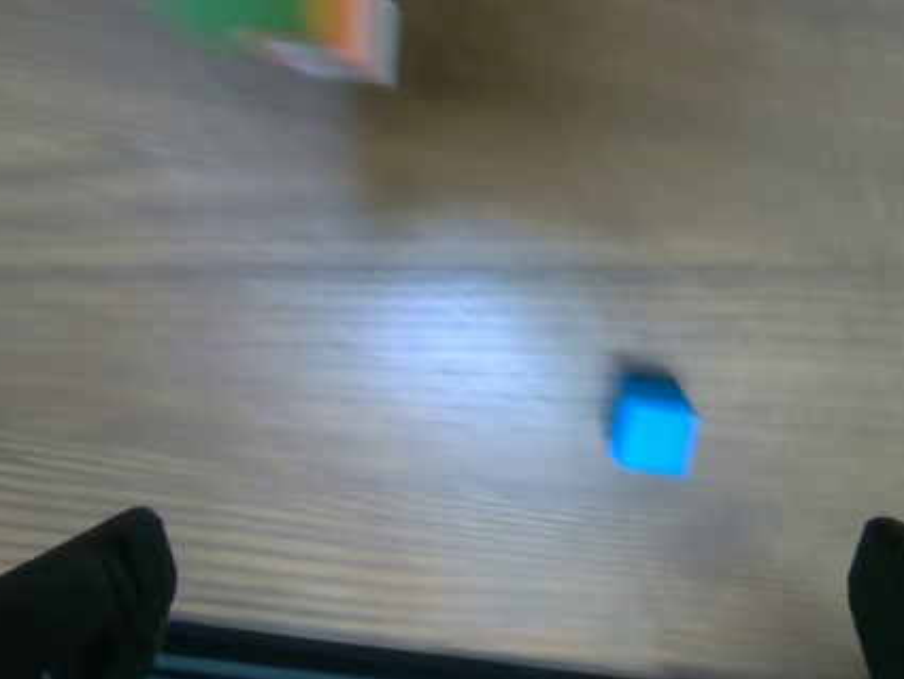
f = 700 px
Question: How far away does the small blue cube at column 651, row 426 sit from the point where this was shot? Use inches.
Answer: It's about 10.3 inches away.

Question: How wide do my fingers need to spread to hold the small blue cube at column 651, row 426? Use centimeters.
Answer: It measures about 3.2 centimeters.

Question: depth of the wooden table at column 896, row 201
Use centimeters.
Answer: 25.8 centimeters, roughly.

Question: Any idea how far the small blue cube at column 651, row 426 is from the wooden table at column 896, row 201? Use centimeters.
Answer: approx 12.5 centimeters

